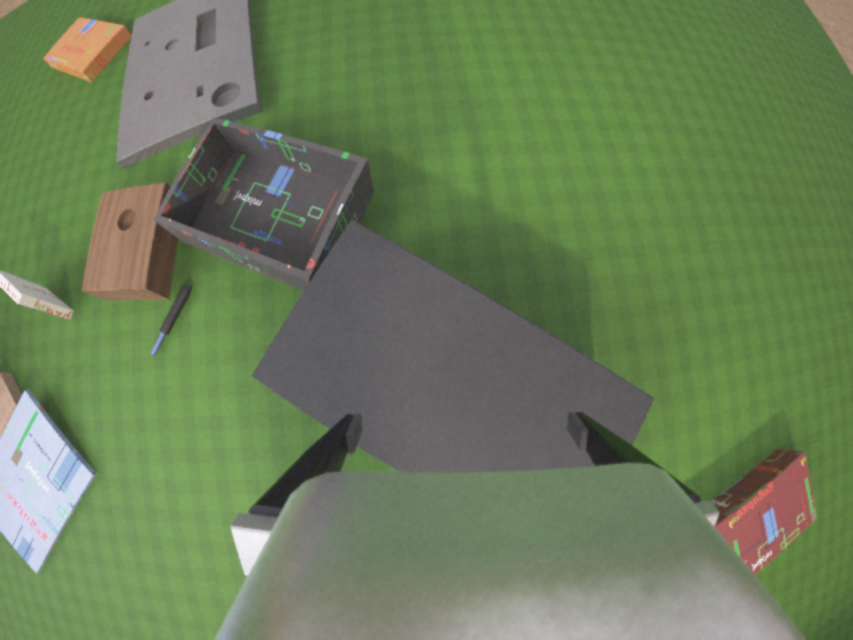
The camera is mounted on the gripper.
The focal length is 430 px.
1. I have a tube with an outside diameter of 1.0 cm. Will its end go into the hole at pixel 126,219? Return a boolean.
true
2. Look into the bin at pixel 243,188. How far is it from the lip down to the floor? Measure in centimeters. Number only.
3.8
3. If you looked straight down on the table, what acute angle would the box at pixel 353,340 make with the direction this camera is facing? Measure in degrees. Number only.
64
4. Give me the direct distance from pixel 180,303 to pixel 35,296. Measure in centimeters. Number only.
12.2
